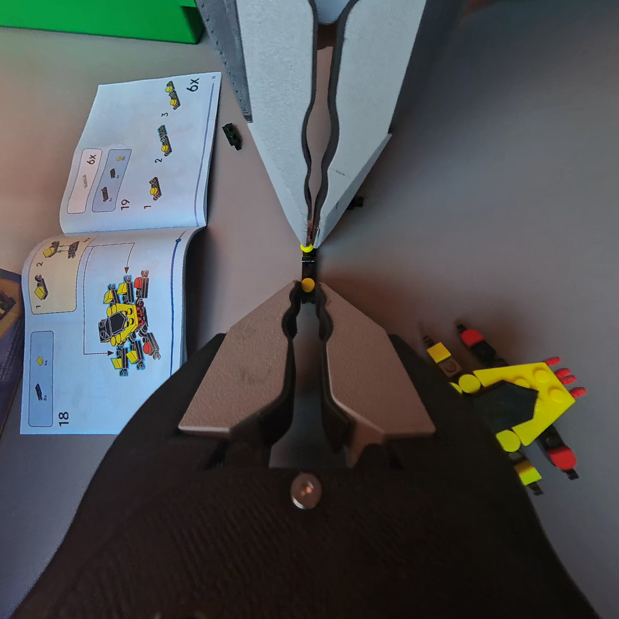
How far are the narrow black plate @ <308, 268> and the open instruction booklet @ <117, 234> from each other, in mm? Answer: 124 mm
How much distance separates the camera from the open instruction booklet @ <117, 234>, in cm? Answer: 16.5 cm
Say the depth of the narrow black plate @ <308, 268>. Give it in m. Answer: 0.153 m
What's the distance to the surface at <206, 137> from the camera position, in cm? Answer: 18.6 cm
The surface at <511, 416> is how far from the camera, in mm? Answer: 103 mm
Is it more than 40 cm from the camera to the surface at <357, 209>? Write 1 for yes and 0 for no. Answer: 0
